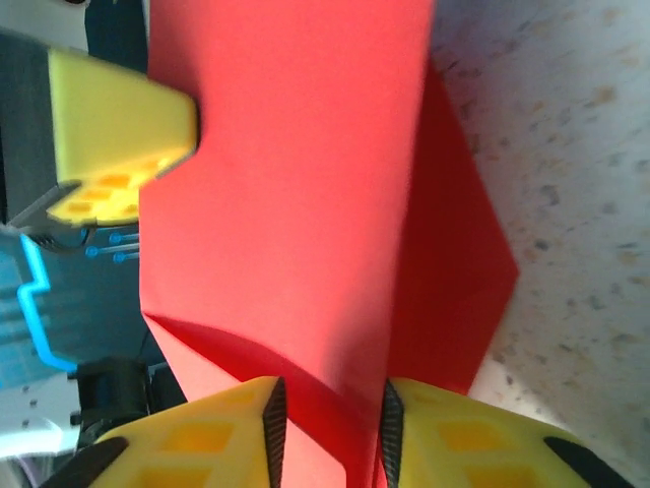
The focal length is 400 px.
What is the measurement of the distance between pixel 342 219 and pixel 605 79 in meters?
0.055

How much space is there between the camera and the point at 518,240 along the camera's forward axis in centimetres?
8.8

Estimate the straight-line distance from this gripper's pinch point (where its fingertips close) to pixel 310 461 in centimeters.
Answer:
2.9

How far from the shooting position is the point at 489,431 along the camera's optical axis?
0.066 meters

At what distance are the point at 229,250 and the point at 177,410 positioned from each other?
55 millimetres

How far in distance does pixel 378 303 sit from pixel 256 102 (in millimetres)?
59

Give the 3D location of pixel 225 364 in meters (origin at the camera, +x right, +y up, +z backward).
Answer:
(-0.033, -0.038, -0.128)

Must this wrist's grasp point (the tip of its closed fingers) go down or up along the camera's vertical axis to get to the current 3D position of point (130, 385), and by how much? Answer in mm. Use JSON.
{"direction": "down", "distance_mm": 114}

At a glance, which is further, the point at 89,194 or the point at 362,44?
the point at 89,194

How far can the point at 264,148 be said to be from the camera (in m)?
0.102

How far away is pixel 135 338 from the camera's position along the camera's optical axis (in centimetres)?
74.9

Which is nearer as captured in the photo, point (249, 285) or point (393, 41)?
point (393, 41)

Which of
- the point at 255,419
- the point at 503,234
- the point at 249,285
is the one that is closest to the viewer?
the point at 255,419

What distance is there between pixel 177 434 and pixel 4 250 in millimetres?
704

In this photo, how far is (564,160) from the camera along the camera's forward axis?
0.249 ft

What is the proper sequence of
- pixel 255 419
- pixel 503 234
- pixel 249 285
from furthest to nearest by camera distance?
1. pixel 249 285
2. pixel 503 234
3. pixel 255 419

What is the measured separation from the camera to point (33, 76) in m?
0.105

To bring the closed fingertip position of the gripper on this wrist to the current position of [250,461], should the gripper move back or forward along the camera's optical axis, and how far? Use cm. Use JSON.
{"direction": "back", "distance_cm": 3.4}

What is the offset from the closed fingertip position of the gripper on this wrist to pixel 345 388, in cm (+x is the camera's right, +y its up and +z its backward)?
(0.3, 0.1, -0.3)

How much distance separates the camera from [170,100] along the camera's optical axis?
4.31 inches

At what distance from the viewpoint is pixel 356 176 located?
0.088m

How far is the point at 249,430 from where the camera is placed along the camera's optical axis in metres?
0.065

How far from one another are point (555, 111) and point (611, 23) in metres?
0.015

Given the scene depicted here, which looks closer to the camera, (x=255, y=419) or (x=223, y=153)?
(x=255, y=419)

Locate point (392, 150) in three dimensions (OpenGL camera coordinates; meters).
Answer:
(0.014, 0.020, -0.083)

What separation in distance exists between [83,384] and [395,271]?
0.440 meters

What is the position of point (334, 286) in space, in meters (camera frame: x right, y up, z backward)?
(0.002, -0.009, -0.096)
